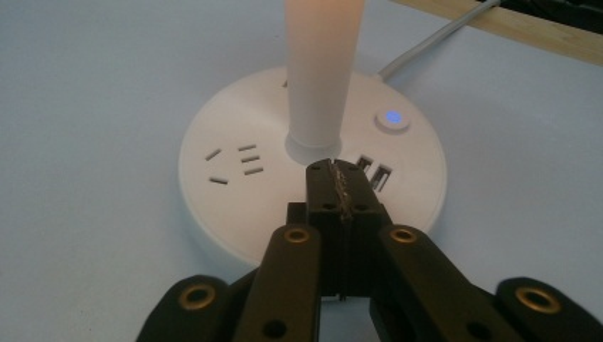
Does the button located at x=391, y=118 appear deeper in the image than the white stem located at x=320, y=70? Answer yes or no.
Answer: yes
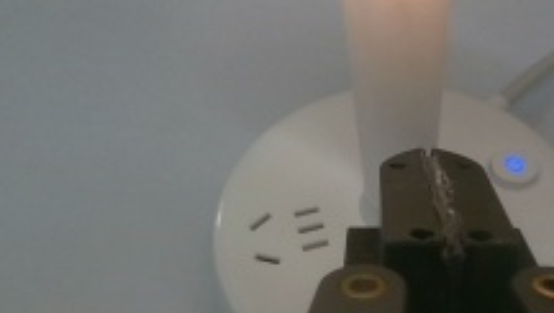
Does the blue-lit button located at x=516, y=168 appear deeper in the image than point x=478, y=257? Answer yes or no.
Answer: yes
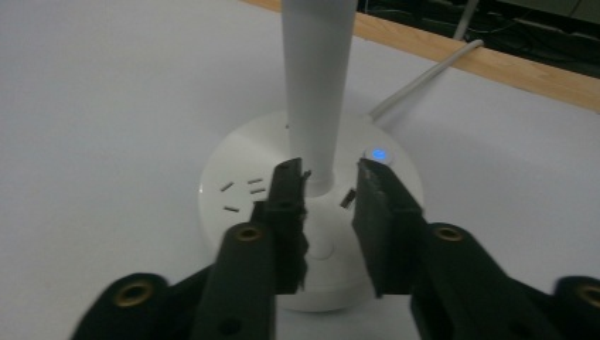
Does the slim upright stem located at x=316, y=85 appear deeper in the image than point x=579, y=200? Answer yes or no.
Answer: no
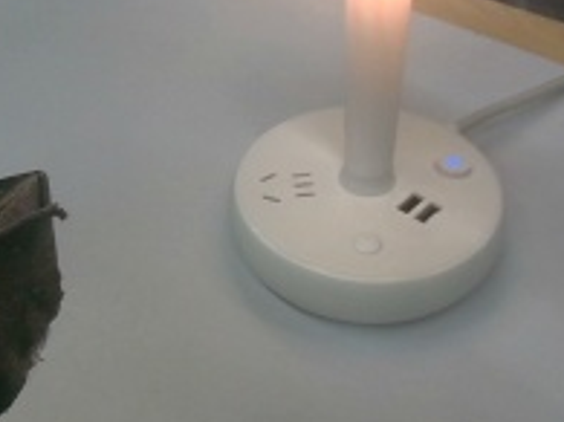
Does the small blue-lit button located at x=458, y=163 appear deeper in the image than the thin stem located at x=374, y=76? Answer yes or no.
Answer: yes
